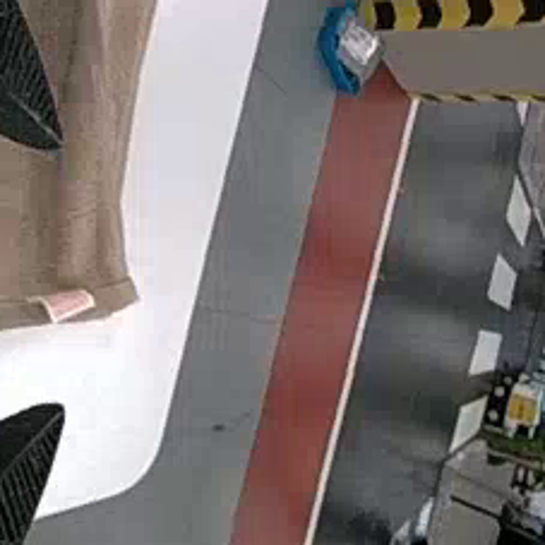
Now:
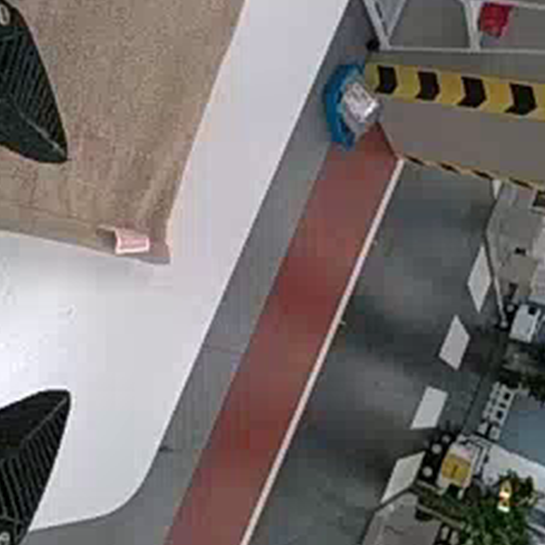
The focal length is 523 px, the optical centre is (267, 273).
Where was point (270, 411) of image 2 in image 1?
[319, 377]
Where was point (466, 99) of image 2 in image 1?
[473, 18]
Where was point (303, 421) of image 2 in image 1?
[355, 382]
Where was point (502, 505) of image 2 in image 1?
out of view
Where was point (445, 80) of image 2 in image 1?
[447, 2]
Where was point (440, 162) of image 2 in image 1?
[456, 93]
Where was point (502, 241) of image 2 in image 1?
[537, 169]
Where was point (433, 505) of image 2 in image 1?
[504, 448]
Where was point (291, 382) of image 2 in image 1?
[336, 345]
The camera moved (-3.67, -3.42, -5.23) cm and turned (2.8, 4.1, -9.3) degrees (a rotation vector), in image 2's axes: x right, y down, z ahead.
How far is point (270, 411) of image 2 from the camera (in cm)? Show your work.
Match in image 1: (319, 377)
Lens distortion: small
With the camera's turn undone = (319, 377) rotated by (-2.8, -4.1, 9.3) degrees = (262, 407)
Shift in x = 262 − 270 = -8 px, too small to triangulate
Estimated depth ≈ 267.1 cm
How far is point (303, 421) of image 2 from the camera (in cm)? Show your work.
Match in image 1: (355, 382)
Lens distortion: small
With the camera's turn undone = (355, 382) rotated by (-2.8, -4.1, 9.3) degrees = (297, 418)
Shift in x = 297 − 303 = -6 px, too small to triangulate
Estimated depth ≈ 312.5 cm
